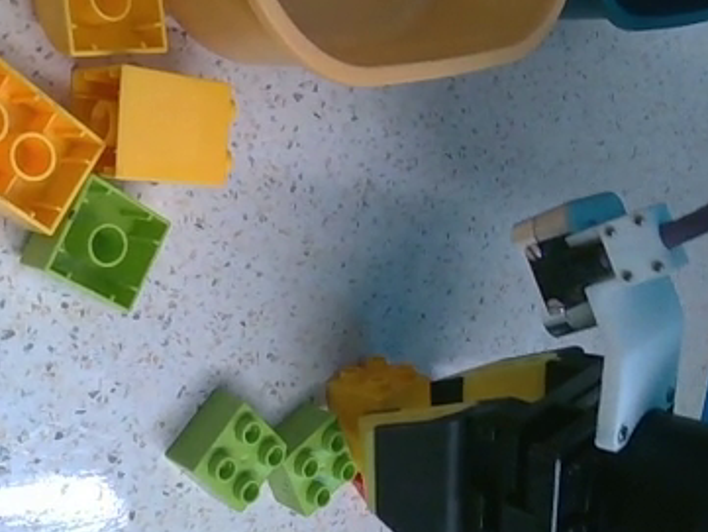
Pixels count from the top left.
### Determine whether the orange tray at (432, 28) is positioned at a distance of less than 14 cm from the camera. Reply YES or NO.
NO.

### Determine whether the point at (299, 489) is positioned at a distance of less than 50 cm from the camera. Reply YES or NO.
YES.

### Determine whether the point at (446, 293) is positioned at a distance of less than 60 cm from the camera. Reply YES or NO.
YES.

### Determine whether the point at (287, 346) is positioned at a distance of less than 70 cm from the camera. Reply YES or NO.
YES.

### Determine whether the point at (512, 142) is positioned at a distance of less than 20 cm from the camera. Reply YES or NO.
NO.

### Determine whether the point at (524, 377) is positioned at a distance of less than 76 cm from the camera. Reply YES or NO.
YES.

